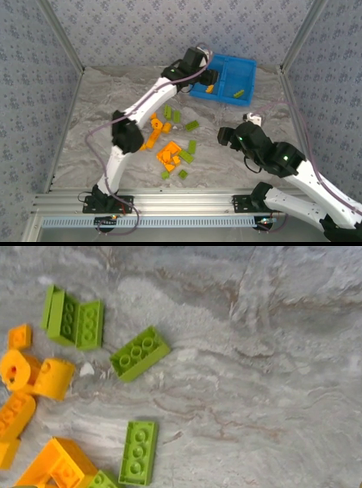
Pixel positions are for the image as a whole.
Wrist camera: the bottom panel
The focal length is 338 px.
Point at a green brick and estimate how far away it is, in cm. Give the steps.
Position in the image: (139, 452)
Edges: (133, 485), (144, 420)
Size in pixels = sqrt((144 - 133)^2 + (485 - 420)^2) = 66 px
Physical size ≈ 6.6 cm
Depth = focal length * physical size / size in pixels = 338 * 6.6 / 66 = 33.8 cm
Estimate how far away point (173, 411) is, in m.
0.360
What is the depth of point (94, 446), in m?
0.380
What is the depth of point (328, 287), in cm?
34.5
